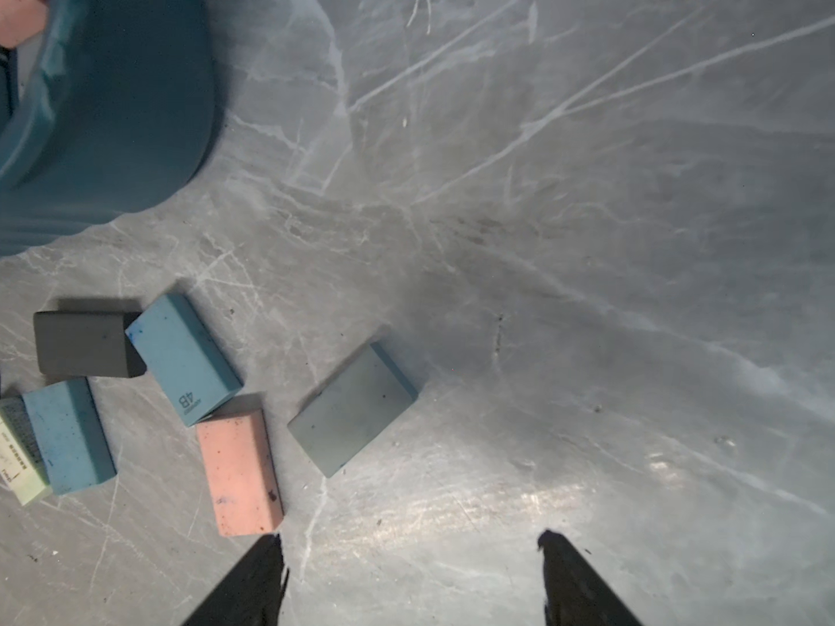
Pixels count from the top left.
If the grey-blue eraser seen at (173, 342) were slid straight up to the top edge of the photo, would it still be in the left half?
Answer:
yes
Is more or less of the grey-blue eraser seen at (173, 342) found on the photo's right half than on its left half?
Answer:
less
